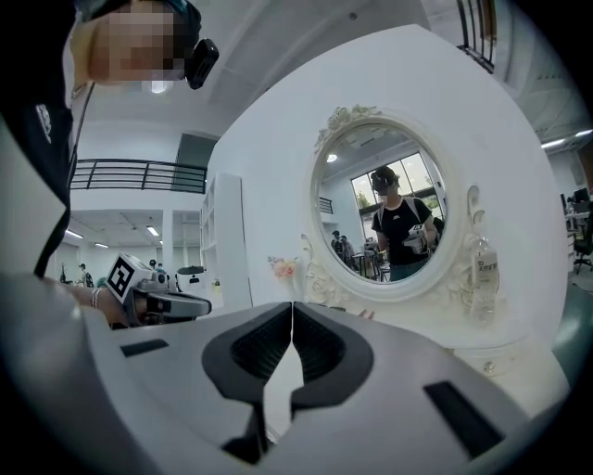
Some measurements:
Identify whichever of the spot at pixel (407,307) and the spot at pixel (304,170) lies farther from the camera.
[a] the spot at pixel (304,170) [b] the spot at pixel (407,307)
Answer: a
Checking: how far is the spot at pixel (298,311) from the spot at pixel (408,175)?
[a] 30 centimeters [b] 49 centimeters
Answer: b
Depth check: which is nearer the camera, the spot at pixel (220,212) or the spot at pixel (298,311)?
[a] the spot at pixel (298,311) [b] the spot at pixel (220,212)
Answer: a
I'd like the distance from the camera to the spot at pixel (408,175).
[a] 35 centimeters [b] 64 centimeters [c] 120 centimeters
Answer: a
am i right that the spot at pixel (240,197) is further from camera than the spot at pixel (326,248)
[a] No [b] Yes
Answer: b
